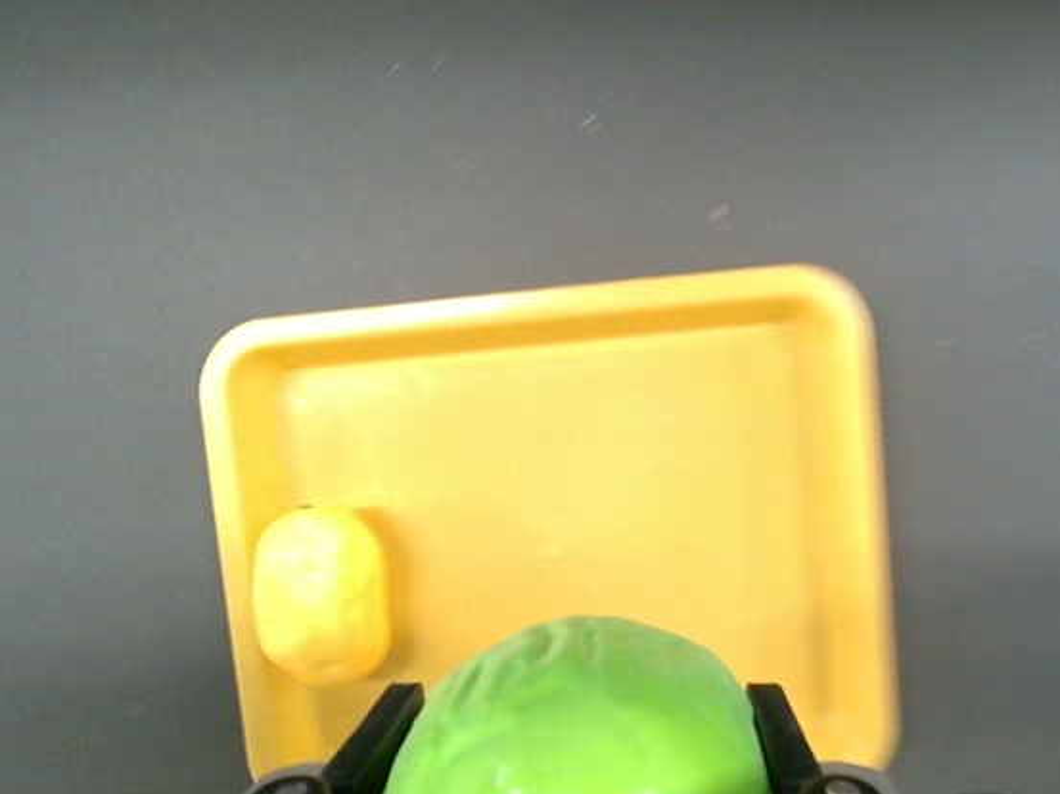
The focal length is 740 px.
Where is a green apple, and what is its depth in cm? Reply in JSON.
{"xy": [562, 787], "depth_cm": 10.6}
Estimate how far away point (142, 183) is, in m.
0.387
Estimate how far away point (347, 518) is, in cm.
35.6
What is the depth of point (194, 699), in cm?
40.4
